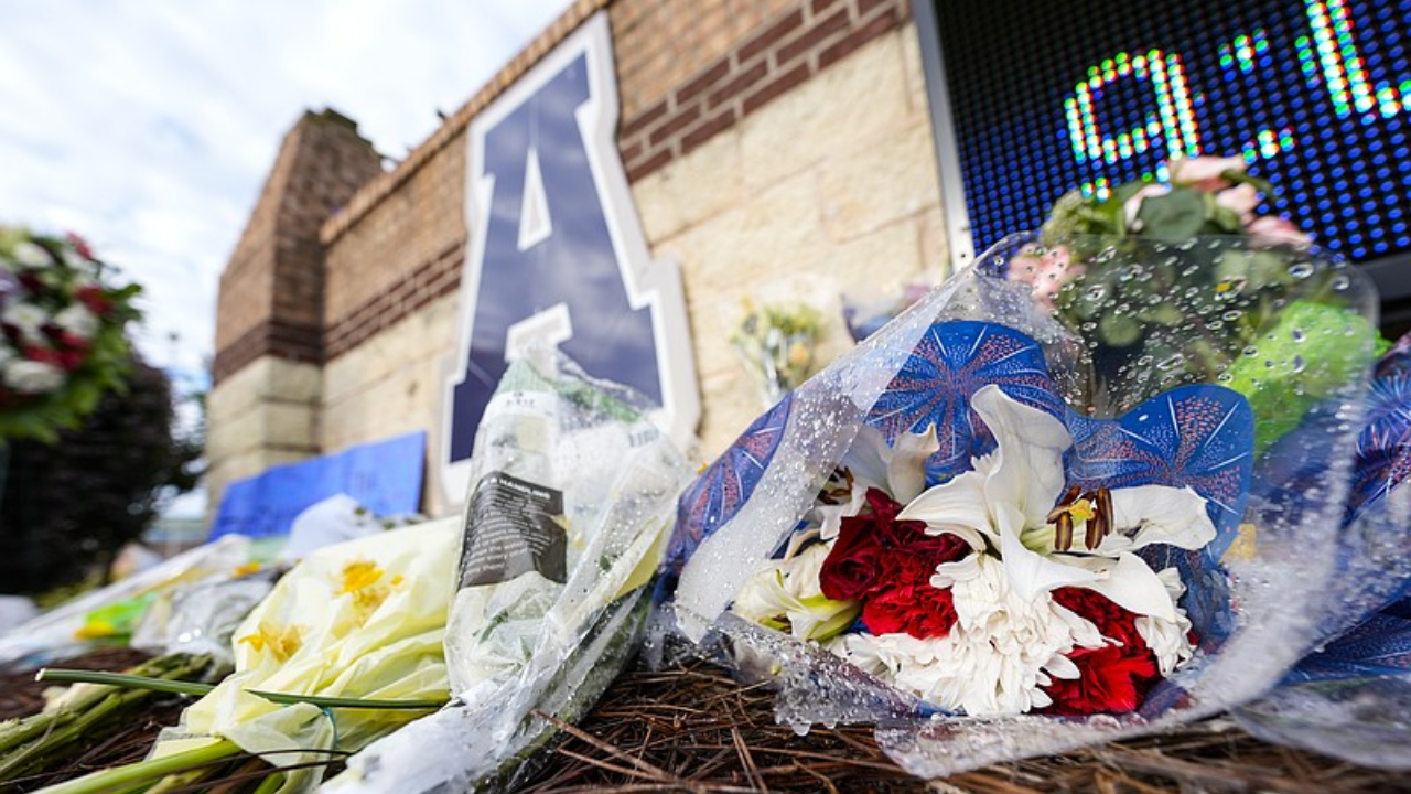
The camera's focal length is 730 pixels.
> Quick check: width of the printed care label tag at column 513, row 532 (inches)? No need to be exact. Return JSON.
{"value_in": 3}
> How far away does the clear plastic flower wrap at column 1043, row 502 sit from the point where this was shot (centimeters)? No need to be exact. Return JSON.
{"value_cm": 36}
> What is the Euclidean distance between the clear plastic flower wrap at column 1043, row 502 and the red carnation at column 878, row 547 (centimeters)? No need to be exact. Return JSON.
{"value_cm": 8}
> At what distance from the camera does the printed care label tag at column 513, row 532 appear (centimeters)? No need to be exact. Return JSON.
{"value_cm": 44}
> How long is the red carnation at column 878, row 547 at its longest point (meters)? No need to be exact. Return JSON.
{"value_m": 0.07}
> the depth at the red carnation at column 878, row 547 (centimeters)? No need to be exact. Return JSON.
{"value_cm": 39}
